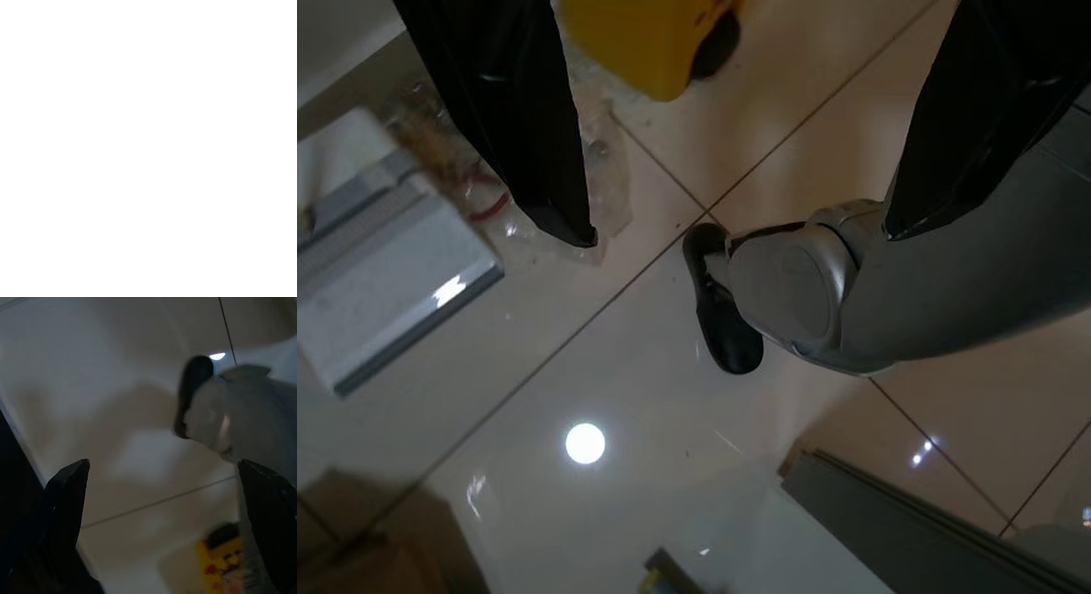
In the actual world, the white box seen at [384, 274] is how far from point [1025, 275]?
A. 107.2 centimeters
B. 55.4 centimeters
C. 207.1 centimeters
B
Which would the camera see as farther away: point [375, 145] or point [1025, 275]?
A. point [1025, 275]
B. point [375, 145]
B
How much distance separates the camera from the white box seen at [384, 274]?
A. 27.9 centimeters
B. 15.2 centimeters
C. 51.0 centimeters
C
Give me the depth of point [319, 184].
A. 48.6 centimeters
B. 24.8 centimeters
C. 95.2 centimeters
A
